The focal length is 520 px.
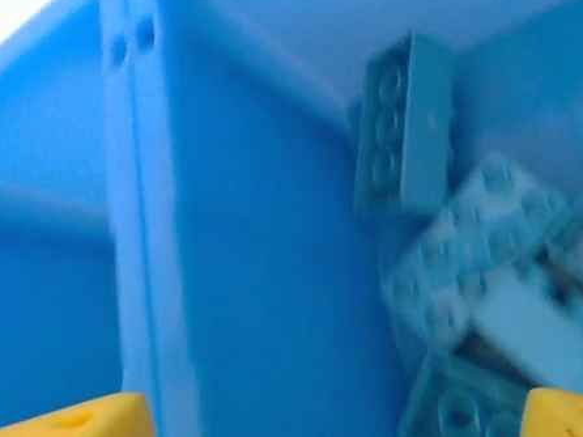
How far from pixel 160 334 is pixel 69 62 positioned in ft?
0.373

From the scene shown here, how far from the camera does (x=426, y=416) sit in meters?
0.165

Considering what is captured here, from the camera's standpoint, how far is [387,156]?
189 mm

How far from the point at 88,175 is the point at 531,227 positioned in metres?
0.199

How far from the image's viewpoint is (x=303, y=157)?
0.182 m

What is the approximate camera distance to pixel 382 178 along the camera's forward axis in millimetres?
188

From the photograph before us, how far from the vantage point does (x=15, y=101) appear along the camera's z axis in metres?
0.196

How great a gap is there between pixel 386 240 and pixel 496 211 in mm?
51

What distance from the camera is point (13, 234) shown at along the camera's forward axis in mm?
252

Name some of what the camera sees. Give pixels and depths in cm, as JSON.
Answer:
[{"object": "light blue bricks", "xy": [477, 262], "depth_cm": 16.5}]

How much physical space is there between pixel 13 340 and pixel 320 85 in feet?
0.574

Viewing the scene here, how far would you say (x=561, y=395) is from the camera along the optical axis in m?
0.082

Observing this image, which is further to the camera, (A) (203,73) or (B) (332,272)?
(B) (332,272)

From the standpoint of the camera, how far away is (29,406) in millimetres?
229

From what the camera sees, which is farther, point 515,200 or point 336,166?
point 336,166

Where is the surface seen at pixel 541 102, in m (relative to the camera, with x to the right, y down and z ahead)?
(0.093, -0.043, 0.184)

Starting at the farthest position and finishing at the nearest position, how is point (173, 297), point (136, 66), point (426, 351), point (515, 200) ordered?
point (426, 351), point (515, 200), point (136, 66), point (173, 297)

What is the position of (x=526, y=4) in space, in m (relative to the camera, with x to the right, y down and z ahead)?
(0.087, -0.079, 0.185)
